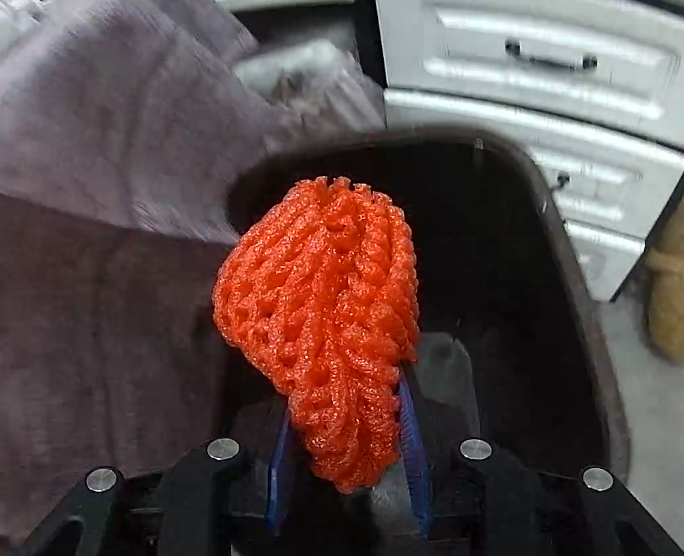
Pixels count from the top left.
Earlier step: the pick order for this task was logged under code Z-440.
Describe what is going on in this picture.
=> A gripper is holding a bright orange-red item above a dark, open-topped bin. A greyish-purple cloth lies on the left, and white drawers with dark handles stand behind the bin. Part of a tan object shows at the right edge.
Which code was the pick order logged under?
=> Z-440
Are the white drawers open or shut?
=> The white drawers appear to be shut.
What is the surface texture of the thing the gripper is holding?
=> Chunky, knitted-looking mesh
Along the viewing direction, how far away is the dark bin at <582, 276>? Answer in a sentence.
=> The dark bin at <582, 276> has a depth from the camera of 19.7 centimetres.
